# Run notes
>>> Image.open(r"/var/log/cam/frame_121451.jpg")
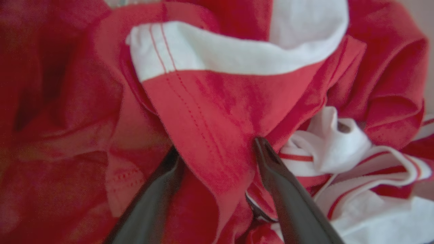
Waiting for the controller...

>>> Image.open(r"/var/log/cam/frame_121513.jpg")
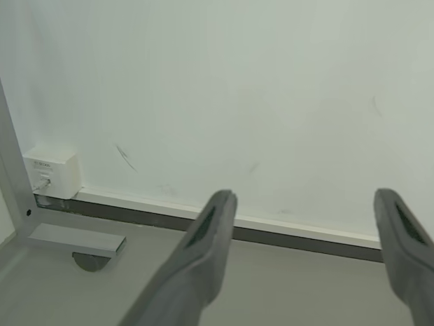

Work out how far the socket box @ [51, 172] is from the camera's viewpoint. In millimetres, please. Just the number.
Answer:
755
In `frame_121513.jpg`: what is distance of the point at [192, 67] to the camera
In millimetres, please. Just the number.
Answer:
621
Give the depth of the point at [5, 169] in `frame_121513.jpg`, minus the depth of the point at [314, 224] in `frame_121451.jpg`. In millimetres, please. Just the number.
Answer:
564
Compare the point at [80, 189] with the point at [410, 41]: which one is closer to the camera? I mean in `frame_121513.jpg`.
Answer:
point at [410, 41]
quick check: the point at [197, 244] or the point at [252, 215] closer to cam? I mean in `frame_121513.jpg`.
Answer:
point at [197, 244]
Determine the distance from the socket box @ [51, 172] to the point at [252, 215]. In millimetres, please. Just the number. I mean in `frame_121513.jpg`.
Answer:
407
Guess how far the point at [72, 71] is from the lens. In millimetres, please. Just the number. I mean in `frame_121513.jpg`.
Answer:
686
